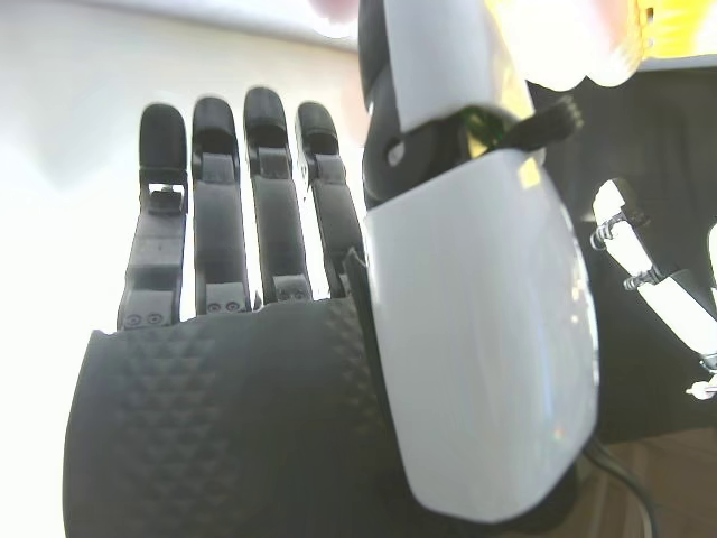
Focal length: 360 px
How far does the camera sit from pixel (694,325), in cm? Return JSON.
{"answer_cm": 29.9}
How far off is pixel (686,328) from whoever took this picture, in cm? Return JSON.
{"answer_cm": 30.7}
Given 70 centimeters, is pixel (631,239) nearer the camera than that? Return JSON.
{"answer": true}
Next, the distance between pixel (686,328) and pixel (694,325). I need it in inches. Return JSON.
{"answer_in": 0.3}
